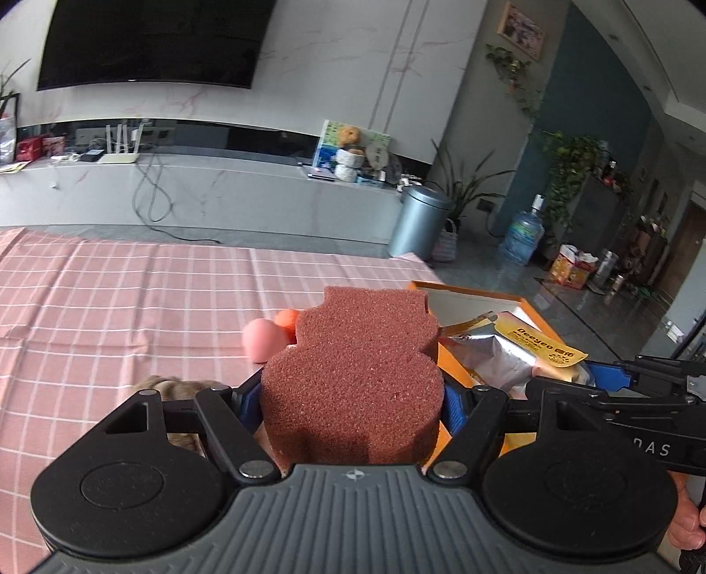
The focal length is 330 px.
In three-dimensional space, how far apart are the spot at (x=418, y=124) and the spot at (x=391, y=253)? Somewhere around 0.81 m.
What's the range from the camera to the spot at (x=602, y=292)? I'd say 2.58 m.
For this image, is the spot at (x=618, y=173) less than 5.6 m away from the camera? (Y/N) Y
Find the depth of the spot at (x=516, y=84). Close to 1.73 m.
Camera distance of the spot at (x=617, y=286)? Its depth is about 2.88 m.
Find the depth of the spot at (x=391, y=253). Close to 1.77 m.
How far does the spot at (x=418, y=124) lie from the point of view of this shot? Approximately 1.75 m.
